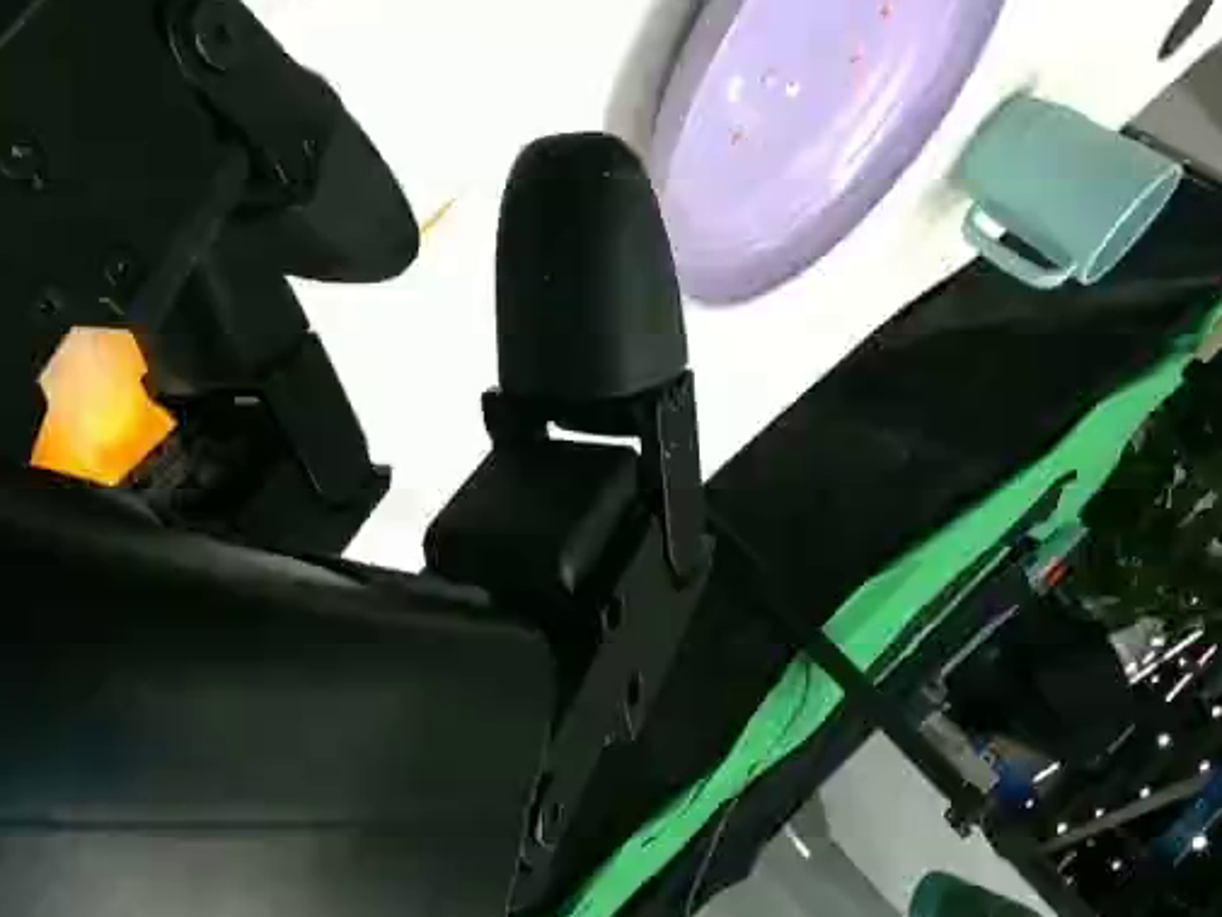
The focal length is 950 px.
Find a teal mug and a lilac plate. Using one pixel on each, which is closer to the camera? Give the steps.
Teal mug: at (1058, 182), depth ≈ 50.8 cm
Lilac plate: at (840, 49), depth ≈ 37.2 cm
Comparison: 37.2 < 50.8
Answer: lilac plate
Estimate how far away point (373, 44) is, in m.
0.233
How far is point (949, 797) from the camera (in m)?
0.773
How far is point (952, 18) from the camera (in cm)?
39.3
